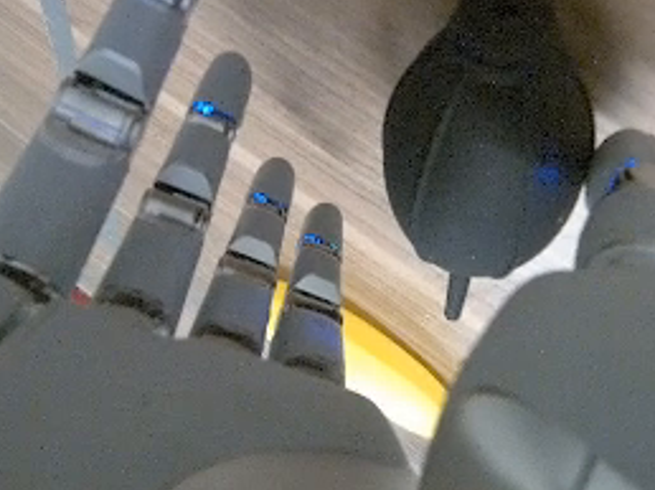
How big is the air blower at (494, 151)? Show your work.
Actual span ~ 5.6 cm
Opposite edges: (434, 36), (545, 247)
Span in the image = sqrt((545 - 434)**2 + (247 - 36)**2) = 238 px
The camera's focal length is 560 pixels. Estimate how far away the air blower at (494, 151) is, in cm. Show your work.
Distance from the camera = focal length * actual span / span in the image = 560 * 5.6 / 238 = 13.2 cm
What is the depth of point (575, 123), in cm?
12.1
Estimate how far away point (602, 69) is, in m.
0.144
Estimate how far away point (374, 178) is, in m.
0.227
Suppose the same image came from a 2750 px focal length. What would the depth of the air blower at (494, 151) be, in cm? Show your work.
Distance from the camera = focal length * actual span / span in the image = 2750 * 5.6 / 238 = 64.7 cm
